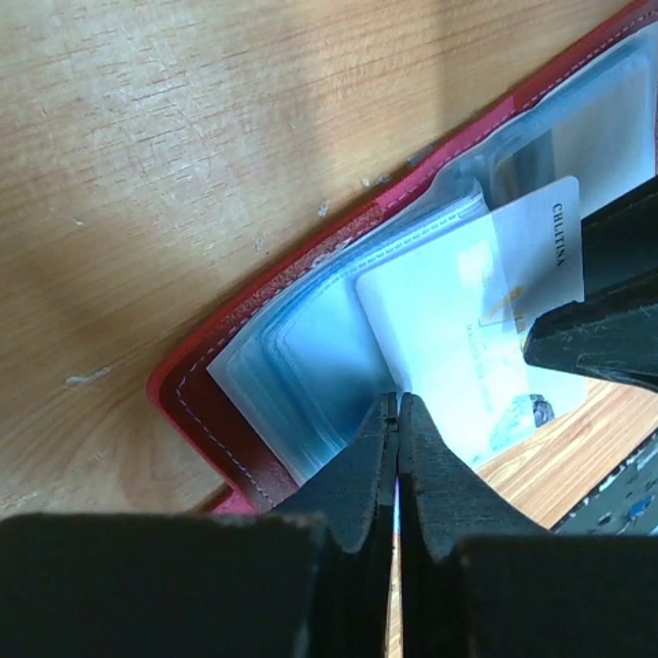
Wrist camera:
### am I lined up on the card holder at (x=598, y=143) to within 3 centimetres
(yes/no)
No.

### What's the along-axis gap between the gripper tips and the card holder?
5.5 centimetres.

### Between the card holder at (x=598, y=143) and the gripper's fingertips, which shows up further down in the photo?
The gripper's fingertips.

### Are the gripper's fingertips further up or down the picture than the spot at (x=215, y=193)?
Down.

